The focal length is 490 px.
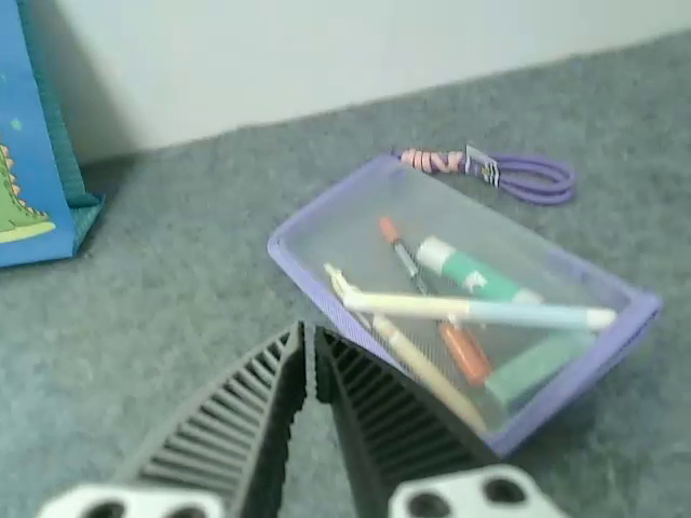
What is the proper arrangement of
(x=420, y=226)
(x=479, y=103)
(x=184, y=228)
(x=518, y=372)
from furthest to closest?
(x=479, y=103) → (x=184, y=228) → (x=420, y=226) → (x=518, y=372)

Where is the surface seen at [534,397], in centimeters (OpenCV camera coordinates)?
(9.6, 6.9, 24.7)

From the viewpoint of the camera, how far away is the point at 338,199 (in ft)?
1.263

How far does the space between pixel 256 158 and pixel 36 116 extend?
173mm

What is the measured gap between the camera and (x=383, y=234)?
1.144 feet

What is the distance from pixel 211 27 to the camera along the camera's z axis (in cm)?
42.1

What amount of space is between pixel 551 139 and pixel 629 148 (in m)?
0.055

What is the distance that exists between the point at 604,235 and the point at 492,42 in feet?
0.763

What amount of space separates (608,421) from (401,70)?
1.149 ft

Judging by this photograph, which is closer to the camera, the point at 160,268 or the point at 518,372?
the point at 518,372

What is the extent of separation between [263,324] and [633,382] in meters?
0.209

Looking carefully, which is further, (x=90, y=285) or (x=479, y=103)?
(x=479, y=103)

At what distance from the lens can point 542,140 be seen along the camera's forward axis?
0.387 meters

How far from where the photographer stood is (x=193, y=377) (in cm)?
29.7

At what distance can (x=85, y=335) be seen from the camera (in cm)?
33.8

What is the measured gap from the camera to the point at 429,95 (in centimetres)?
46.5

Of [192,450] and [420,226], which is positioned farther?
[420,226]

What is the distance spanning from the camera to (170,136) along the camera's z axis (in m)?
0.488

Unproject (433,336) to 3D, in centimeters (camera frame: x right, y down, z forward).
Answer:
(5.2, 4.4, 28.5)

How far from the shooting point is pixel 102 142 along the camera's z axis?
1.601 feet

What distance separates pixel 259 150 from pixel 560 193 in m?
0.264

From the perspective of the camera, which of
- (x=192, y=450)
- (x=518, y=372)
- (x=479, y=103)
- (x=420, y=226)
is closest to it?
(x=192, y=450)

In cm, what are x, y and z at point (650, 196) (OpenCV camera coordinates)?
(20.4, -4.2, 32.6)
